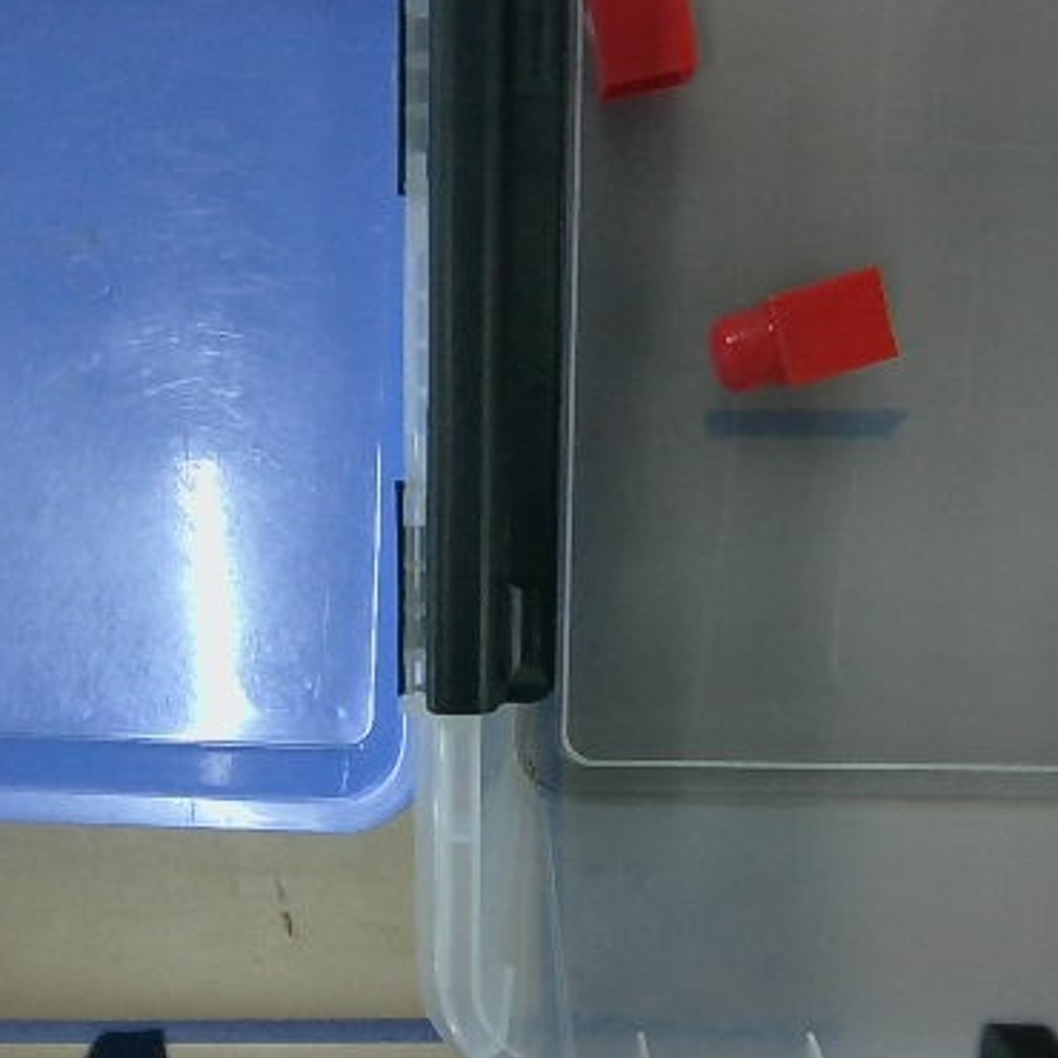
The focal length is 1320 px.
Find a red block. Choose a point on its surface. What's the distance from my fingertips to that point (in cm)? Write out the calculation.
Where the fingertips would meet: pixel (581, 1040), depth ≈ 16.0 cm
Red block: pixel (824, 330), depth ≈ 43.7 cm
Ahead = object depth − fingertip depth = 43.7 − 16.0 = 27.7 cm
Right of the fingertips ≈ 10.1 cm
Down from the fingertips ≈ -13.4 cm
Straight-line distance = √(ahead² + right² + down²) = √(27.7² + 10.1² + (-13.4)²) = 32.4 cm
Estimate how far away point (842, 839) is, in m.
0.503
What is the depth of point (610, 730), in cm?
49.8
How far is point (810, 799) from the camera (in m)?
0.501
